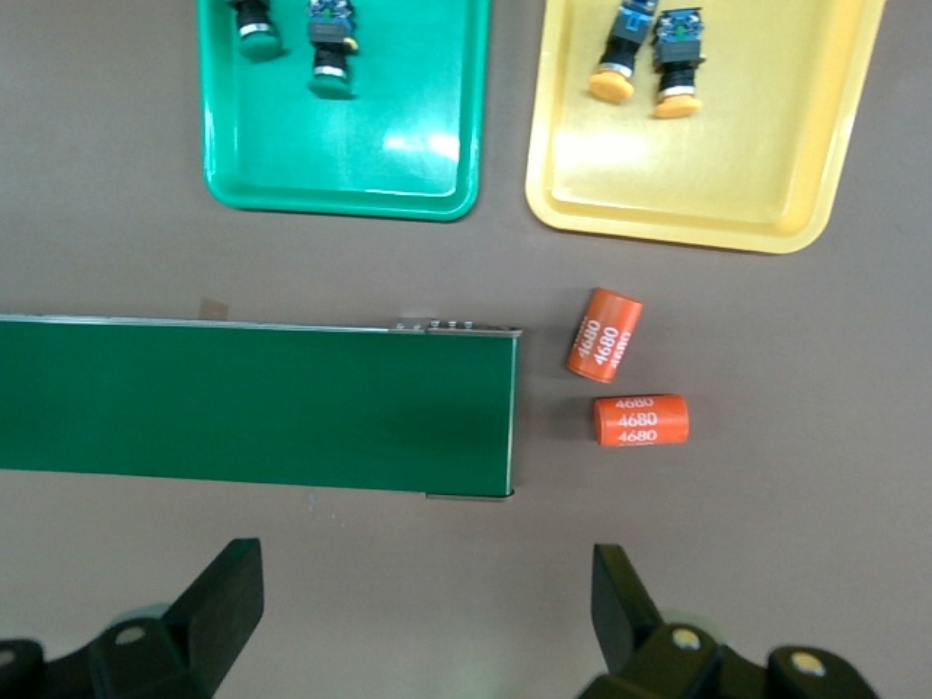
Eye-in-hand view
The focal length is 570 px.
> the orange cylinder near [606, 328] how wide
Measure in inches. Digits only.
2
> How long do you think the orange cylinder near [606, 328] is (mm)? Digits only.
82
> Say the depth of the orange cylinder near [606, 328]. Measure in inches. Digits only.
20
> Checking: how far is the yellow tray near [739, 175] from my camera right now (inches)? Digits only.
20
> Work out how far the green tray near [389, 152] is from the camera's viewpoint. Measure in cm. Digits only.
52
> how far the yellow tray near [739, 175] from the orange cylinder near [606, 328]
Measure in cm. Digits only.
18
